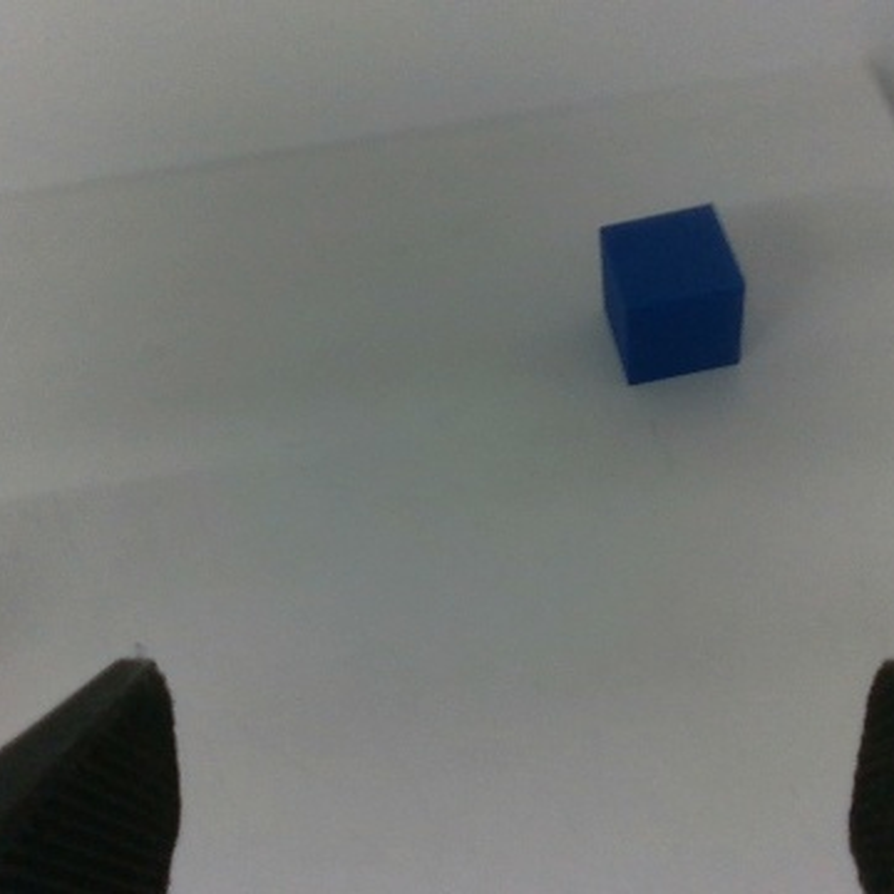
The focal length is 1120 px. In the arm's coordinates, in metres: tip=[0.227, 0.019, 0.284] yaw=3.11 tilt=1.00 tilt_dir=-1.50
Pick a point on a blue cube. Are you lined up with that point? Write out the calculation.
Blue cube: pixel (671, 294)
Spot straight below the gripper: below the picture
Offset right in the picture: about 0.045 m
Offset up in the picture: about 0.284 m
Picture right, in the arm's axes = (cos(yaw), sin(yaw)) = (cos(3.11), sin(3.11)) = (-1.000, 0.032)
Picture up, in the arm's axes = (-sin(yaw), cos(yaw)) = (-0.032, -1.000)
Move = offset right * picture right + offset up * picture up = 0.045 * (-1.000, 0.032) + 0.284 * (-0.032, -1.000) = (-0.054, -0.283) m
Goal = tip + move = (0.227, 0.019) + (-0.054, -0.283) = (0.173, -0.264) m
Length of the move = sqrt((-0.054)^2 + (-0.283)^2) = 0.288 m
Lined up (within 0.02 m)? 0.288 >= 0.02, so no
